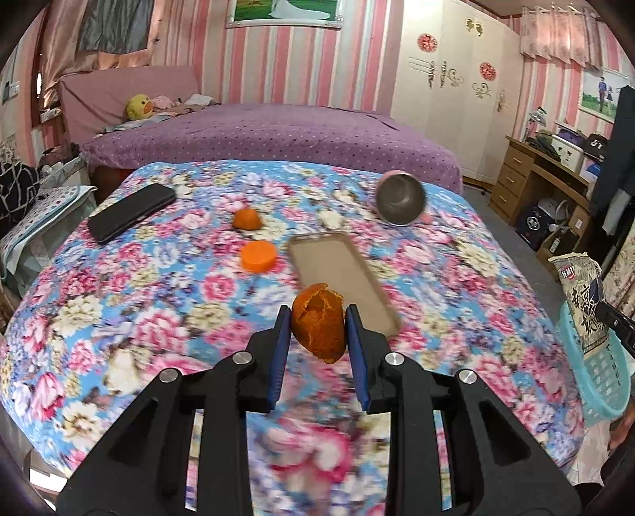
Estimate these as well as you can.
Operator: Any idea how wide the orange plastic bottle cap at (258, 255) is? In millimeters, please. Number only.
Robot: 37
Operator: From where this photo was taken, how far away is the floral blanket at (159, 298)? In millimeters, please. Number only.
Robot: 195
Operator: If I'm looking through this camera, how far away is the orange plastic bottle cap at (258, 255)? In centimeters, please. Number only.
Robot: 24.7
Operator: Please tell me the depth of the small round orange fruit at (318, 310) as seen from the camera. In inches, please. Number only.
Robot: 4.2
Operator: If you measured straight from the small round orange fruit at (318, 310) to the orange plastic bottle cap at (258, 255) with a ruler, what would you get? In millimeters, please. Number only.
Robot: 154
